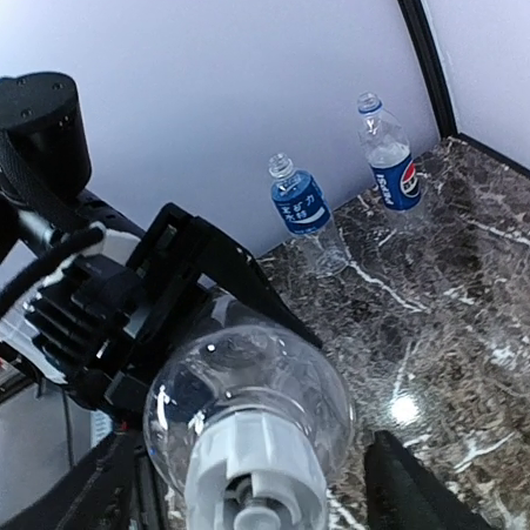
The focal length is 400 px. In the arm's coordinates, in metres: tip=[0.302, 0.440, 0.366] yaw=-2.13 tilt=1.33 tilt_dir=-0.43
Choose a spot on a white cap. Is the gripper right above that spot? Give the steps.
White cap: at (252, 483)
Where the gripper would land: below the image
Error right in the image: about 0.010 m
Error up in the image: about -0.014 m (measured parallel to the ground, though from here the point appears above the landing spot)
Image right, in the arm's axes = (cos(yaw), sin(yaw)) = (cos(-2.13), sin(-2.13)) = (-0.531, -0.848)
Image up, in the arm's axes = (-sin(yaw), cos(yaw)) = (0.848, -0.531)
Move = error right * image right + error up * image up = 0.010 * (-0.531, -0.848) + (-0.014) * (0.848, -0.531) = (-0.017, -0.001) m
Goal = tip + move = (0.302, 0.440) + (-0.017, -0.001) = (0.285, 0.439) m
Length of the move = sqrt((-0.017)^2 + (-0.001)^2) = 0.017 m
Lined up (within 0.02 m)? 0.017 < 0.02, so yes
